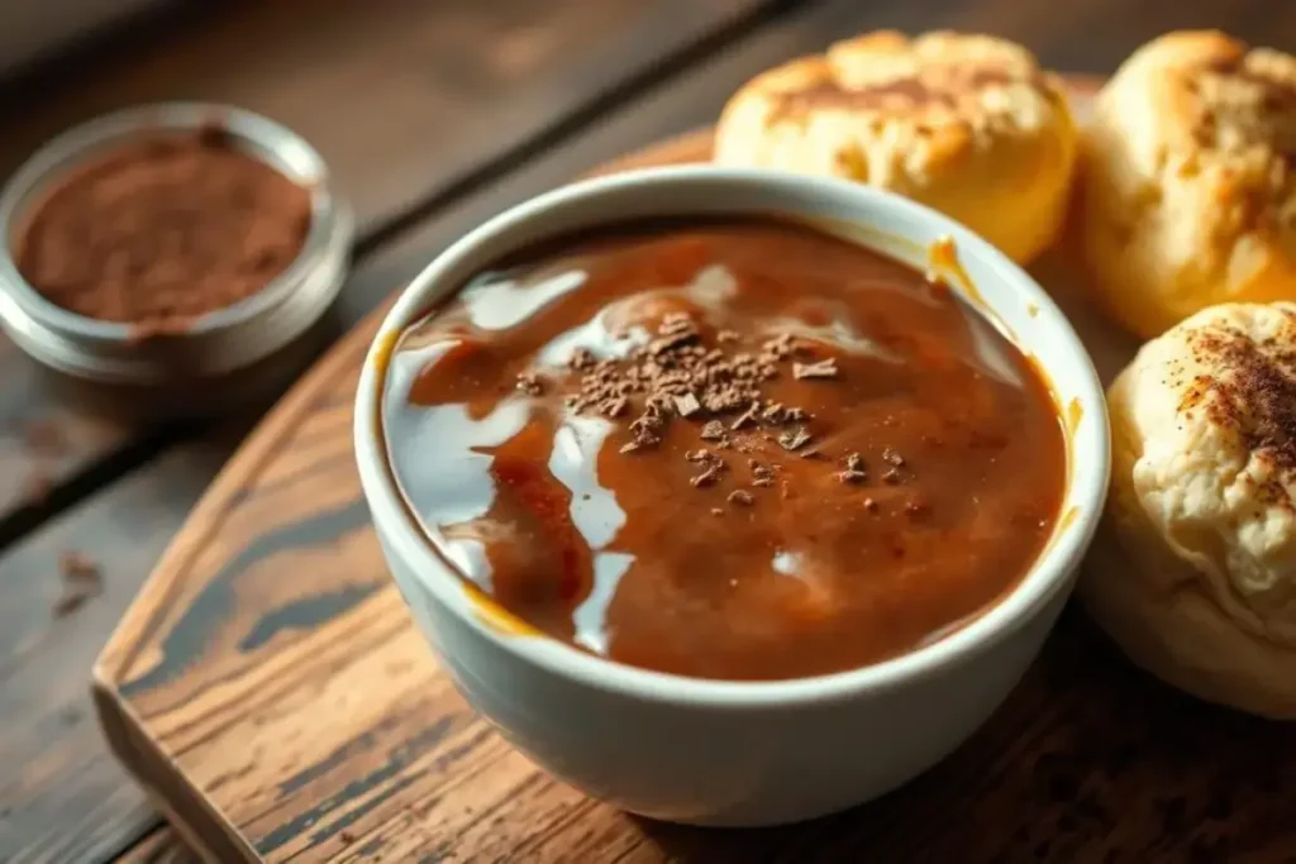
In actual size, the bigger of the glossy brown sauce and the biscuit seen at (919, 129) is the glossy brown sauce.
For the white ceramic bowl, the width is 108 millimetres.
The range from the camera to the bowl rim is 321 millimetres.
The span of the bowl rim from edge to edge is 114 millimetres.
